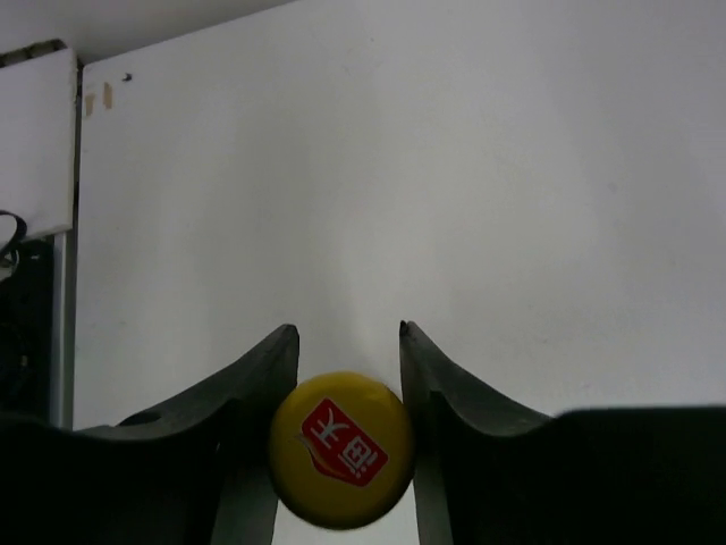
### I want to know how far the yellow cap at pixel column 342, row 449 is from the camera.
Its depth is about 90 mm.

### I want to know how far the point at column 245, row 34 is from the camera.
Its depth is about 397 mm.

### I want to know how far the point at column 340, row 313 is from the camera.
Its depth is about 303 mm.

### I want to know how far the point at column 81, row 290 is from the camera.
Its depth is about 341 mm.

